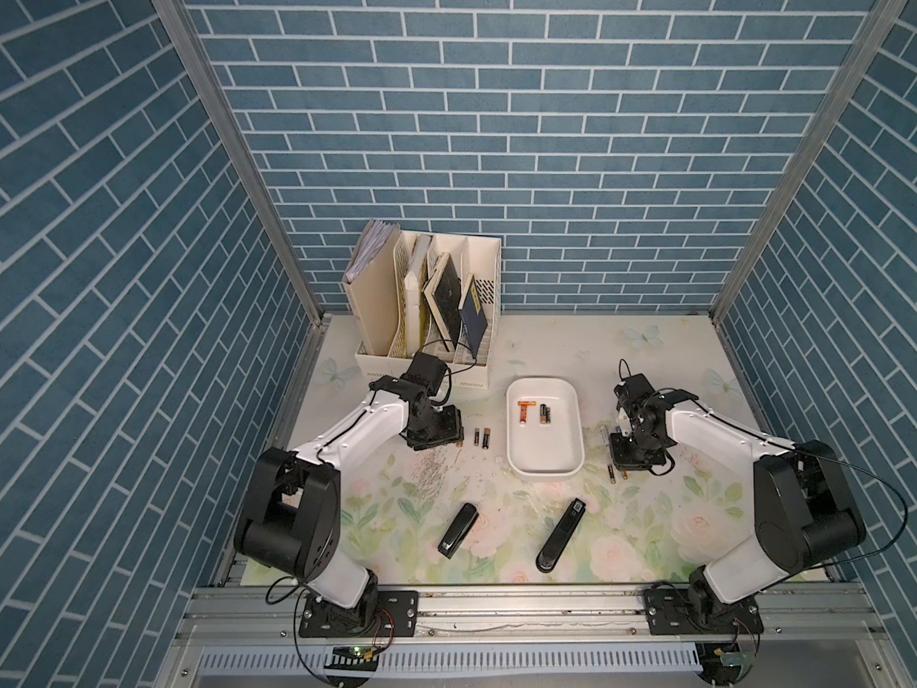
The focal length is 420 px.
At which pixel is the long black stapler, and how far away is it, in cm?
(553, 546), 78.8 cm
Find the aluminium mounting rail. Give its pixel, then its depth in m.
(478, 617), 0.764 m
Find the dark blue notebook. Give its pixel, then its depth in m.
(471, 318), 1.035 m
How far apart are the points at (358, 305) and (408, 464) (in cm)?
36.4
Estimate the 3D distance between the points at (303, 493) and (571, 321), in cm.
92.3
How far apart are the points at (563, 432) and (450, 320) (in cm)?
39.2
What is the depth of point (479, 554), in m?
0.821
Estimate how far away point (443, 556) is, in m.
0.813
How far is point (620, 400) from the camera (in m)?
0.793
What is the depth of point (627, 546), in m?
0.831
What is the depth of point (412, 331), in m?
1.040
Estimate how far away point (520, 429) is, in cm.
100.1
